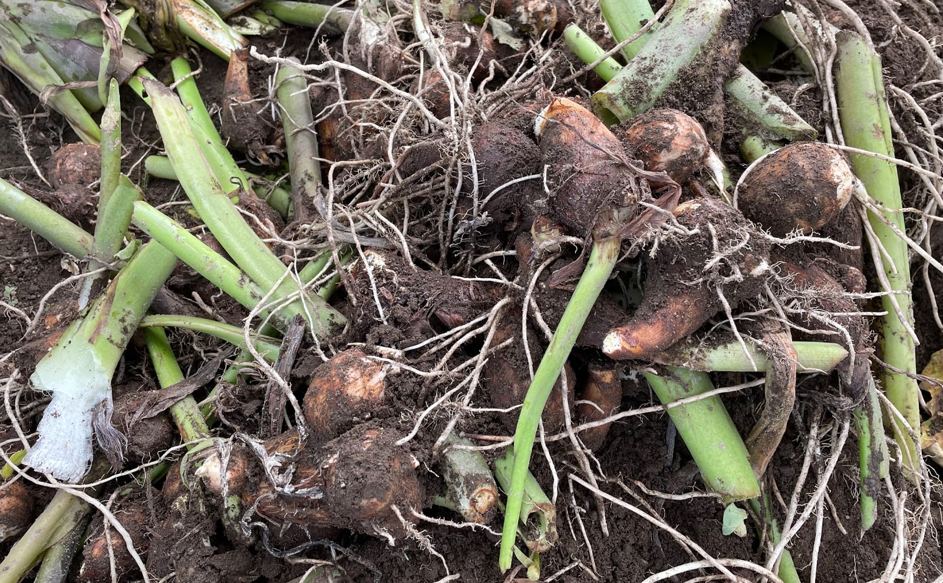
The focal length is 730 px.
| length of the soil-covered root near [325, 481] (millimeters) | 112 |
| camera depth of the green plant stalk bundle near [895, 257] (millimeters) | 447 |
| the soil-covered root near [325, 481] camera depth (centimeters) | 36.6 |
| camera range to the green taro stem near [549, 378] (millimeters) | 359 |
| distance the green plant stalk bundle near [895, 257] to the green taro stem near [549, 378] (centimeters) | 24.6 |
